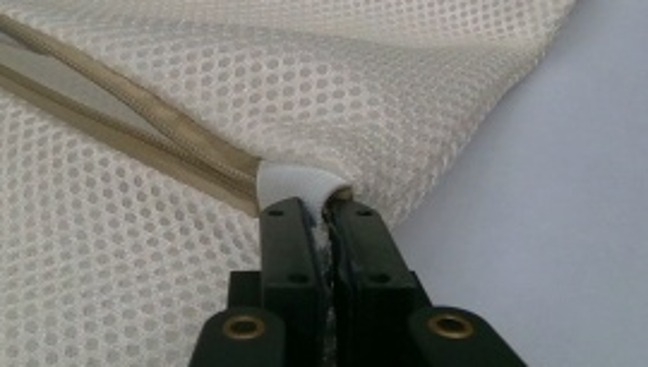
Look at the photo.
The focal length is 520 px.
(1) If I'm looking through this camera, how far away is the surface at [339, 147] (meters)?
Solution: 0.126 m
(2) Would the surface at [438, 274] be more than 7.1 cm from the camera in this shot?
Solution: yes
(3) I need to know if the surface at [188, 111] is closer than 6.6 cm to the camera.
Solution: no
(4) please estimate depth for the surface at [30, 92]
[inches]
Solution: 6.4 in
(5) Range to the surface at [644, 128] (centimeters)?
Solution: 20.8 cm
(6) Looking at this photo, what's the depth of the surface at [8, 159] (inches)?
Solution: 6.0 in
